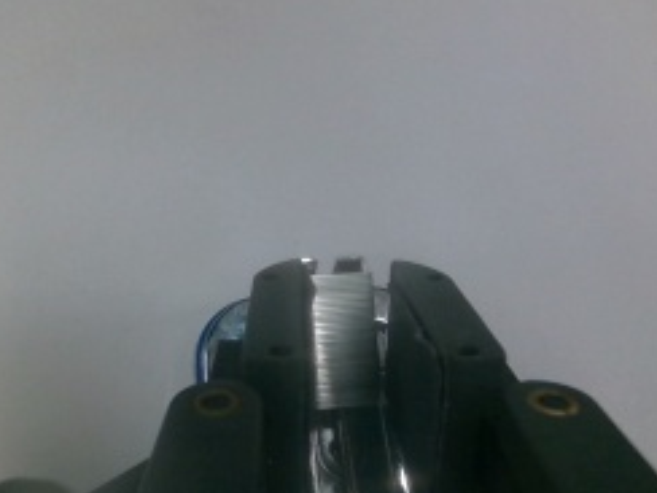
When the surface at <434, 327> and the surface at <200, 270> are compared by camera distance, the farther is the surface at <200, 270>.
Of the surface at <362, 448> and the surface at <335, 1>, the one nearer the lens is the surface at <362, 448>.
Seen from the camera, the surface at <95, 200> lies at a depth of 16.2 cm.
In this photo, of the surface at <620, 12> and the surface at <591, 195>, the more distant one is the surface at <620, 12>.
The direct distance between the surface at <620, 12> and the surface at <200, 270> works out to 17.6 cm.
